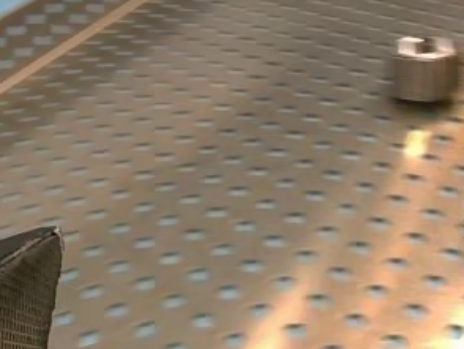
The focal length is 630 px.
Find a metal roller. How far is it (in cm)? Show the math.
Position in the image: (423, 63)
Endpoints: (393, 69), (458, 69)
Apparent size = 458 - 393 = 65 px
Physical size ≈ 3.3 cm
Distance = focal length · physical size / apparent size = 630 · 3.3 / 65 = 32.0 cm
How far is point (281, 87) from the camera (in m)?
0.34
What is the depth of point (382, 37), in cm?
36.4
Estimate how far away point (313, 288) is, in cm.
23.8
